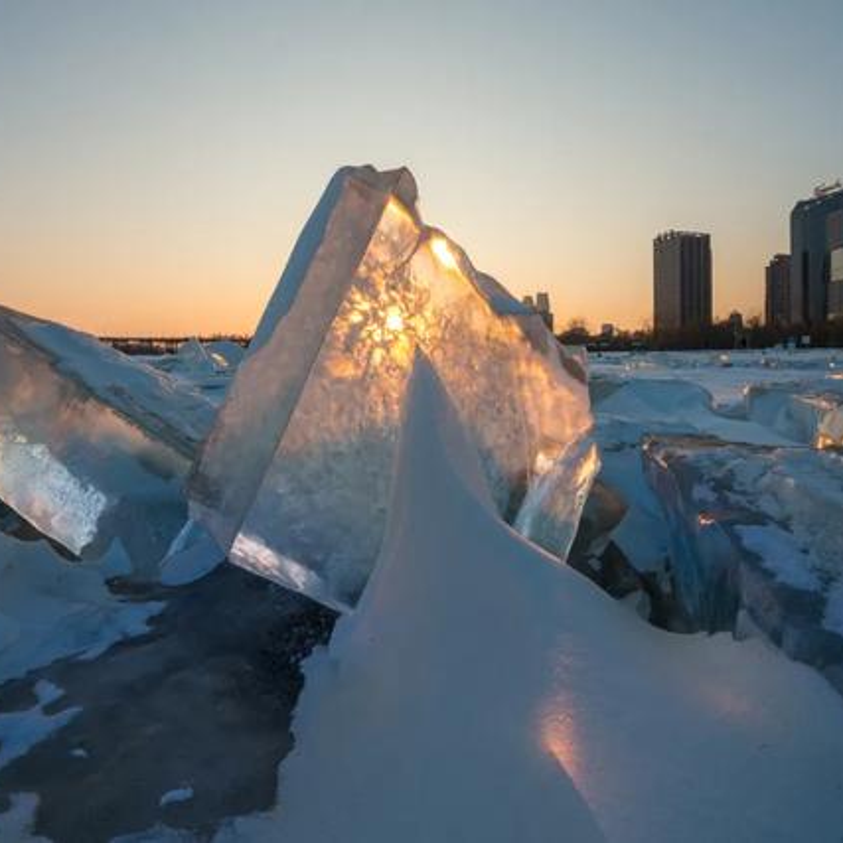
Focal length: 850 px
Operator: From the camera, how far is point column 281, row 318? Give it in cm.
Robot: I'd say 176 cm.
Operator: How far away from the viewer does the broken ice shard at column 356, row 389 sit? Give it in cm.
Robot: 180 cm.
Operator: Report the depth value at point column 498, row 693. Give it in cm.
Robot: It's 144 cm away.
